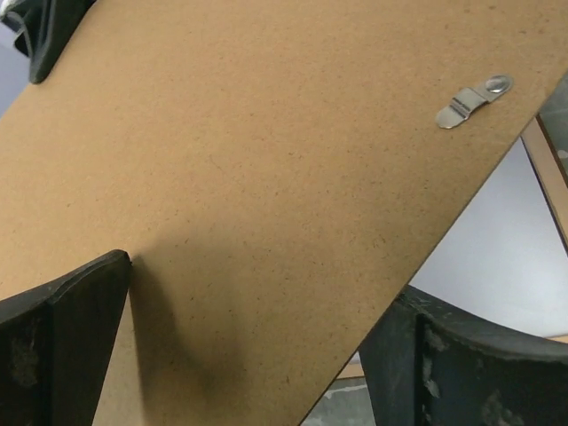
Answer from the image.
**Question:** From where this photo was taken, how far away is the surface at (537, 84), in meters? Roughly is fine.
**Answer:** 0.11 meters

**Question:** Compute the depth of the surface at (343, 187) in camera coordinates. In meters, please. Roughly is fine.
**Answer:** 0.12 meters

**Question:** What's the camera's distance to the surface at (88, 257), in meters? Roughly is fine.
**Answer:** 0.16 meters

